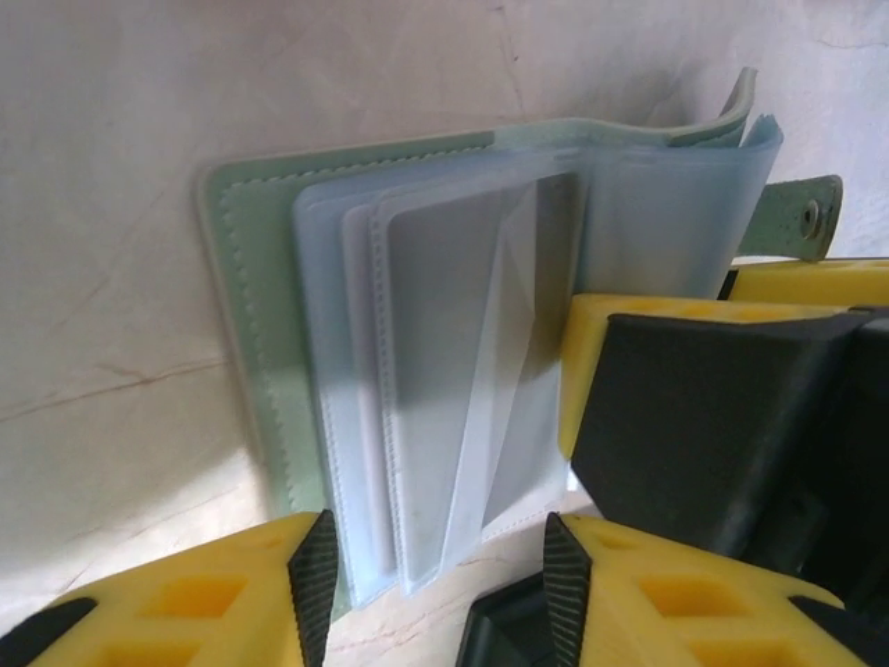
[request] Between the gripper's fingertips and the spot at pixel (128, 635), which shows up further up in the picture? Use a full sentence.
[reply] The gripper's fingertips are further up in the picture.
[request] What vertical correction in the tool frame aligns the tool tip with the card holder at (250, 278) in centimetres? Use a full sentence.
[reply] Relative to where the jaws point in the wrist view, the card holder at (250, 278) is 4.1 cm up.
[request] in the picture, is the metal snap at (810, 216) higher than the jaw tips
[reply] Yes.
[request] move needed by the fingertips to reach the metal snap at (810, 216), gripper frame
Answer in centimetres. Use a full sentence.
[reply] The move that takes the tool tip to the metal snap at (810, 216), in its own frame, is 9.6 cm right, 3.9 cm up and 7.1 cm forward.
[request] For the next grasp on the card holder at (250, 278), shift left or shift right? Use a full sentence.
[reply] To grasp the card holder at (250, 278), the jaws have to slide left.
